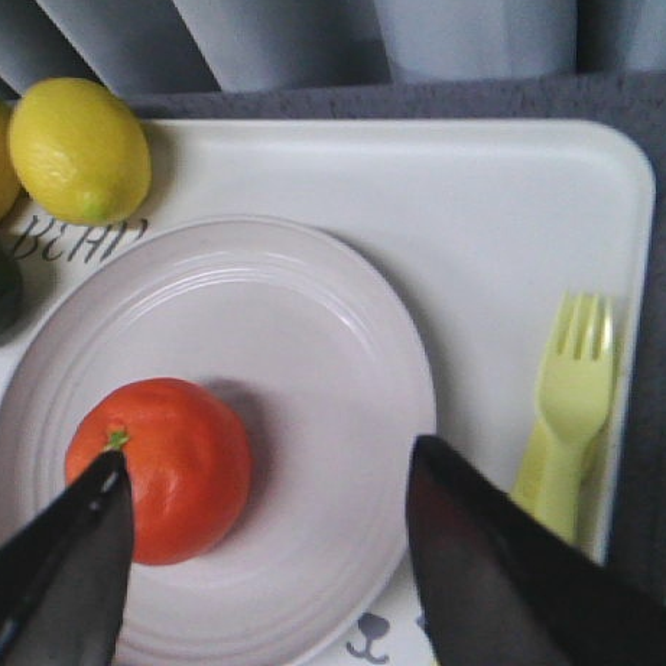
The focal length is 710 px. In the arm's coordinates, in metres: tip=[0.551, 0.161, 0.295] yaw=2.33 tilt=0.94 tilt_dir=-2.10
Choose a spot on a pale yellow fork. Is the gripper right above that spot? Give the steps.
Pale yellow fork: at (578, 363)
Spot straight below the gripper: (452, 615)
Offset right in the picture ≈ 0.059 m
Offset up in the picture ≈ 0.079 m
Picture right, in the arm's axes = (cos(yaw), sin(yaw)) = (cos(2.33), sin(2.33)) = (-0.688, 0.725)
Picture up, in the arm's axes = (-sin(yaw), cos(yaw)) = (-0.725, -0.688)
Move = offset right × picture right + offset up × picture up = 0.059 × (-0.688, 0.725) + 0.079 × (-0.725, -0.688) = (-0.098, -0.012) m
Target = tip + move = (0.551, 0.161) + (-0.098, -0.012) = (0.453, 0.149) m
Distance to move = √((-0.098)² + (-0.012)²) = 0.099 m
Lined up (within 0.02 m)? 0.099 ≥ 0.02, so no
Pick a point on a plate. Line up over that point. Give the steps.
Plate: at (257, 308)
Spot straight below the gripper: (452, 615)
Offset right in the picture ≈ -0.069 m
Offset up in the picture ≈ 0.133 m
Picture right, in the arm's axes = (cos(yaw), sin(yaw)) = (cos(2.33), sin(2.33)) = (-0.688, 0.725)
Picture up, in the arm's axes = (-sin(yaw), cos(yaw)) = (-0.725, -0.688)
Move = offset right × picture right + offset up × picture up = -0.069 × (-0.688, 0.725) + 0.133 × (-0.725, -0.688) = (-0.049, -0.142) m
Target = tip + move = (0.551, 0.161) + (-0.049, -0.142) = (0.502, 0.019) m
Distance to move = √((-0.049)² + (-0.142)²) = 0.150 m
Already lined up (within 0.02 m)? 0.150 ≥ 0.02, so no
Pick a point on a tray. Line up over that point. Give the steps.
Tray: at (486, 218)
Spot straight below the gripper: (452, 615)
Offset right in the picture ≈ 0.038 m
Offset up in the picture ≈ 0.154 m
Picture right, in the arm's axes = (cos(yaw), sin(yaw)) = (cos(2.33), sin(2.33)) = (-0.688, 0.725)
Picture up, in the arm's axes = (-sin(yaw), cos(yaw)) = (-0.725, -0.688)
Move = offset right × picture right + offset up × picture up = 0.038 × (-0.688, 0.725) + 0.154 × (-0.725, -0.688) = (-0.138, -0.078) m
Target = tip + move = (0.551, 0.161) + (-0.138, -0.078) = (0.413, 0.083) m
Distance to move = √((-0.138)² + (-0.078)²) = 0.159 m
Already lined up (within 0.02 m)? 0.159 ≥ 0.02, so no
